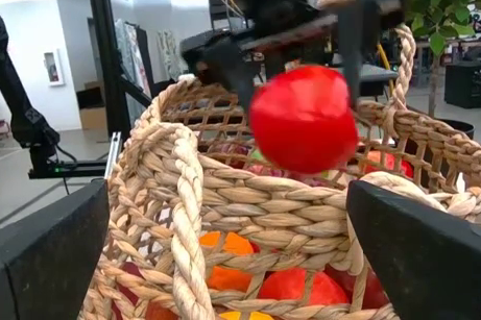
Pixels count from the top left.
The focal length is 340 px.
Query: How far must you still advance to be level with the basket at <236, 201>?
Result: about 4.3 centimeters
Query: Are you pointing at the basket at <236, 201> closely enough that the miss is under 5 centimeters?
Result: yes
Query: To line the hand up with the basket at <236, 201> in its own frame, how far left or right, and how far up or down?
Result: right: 0.5 centimeters and down: 3.1 centimeters
